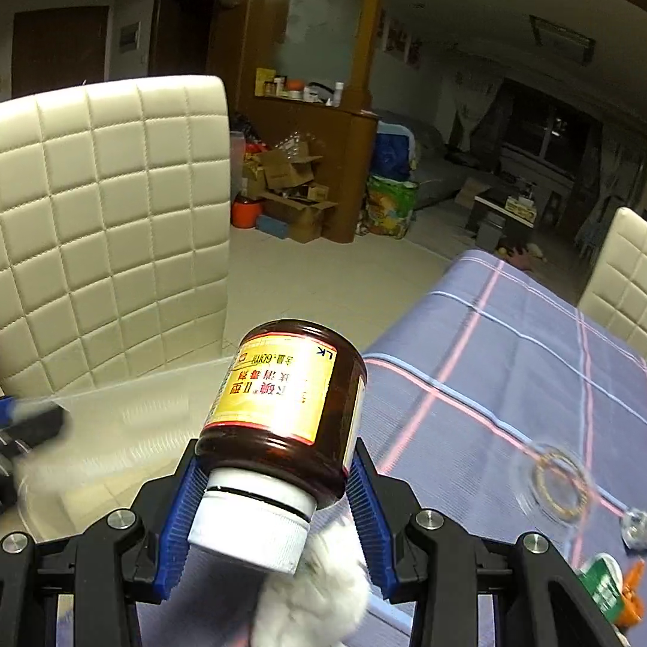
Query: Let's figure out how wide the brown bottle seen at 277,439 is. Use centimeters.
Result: 4.0 cm
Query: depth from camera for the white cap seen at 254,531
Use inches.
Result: 3.1 in
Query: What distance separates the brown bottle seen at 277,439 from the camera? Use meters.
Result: 0.086 m
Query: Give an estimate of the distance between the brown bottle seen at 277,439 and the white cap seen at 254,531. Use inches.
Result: 0.9 in
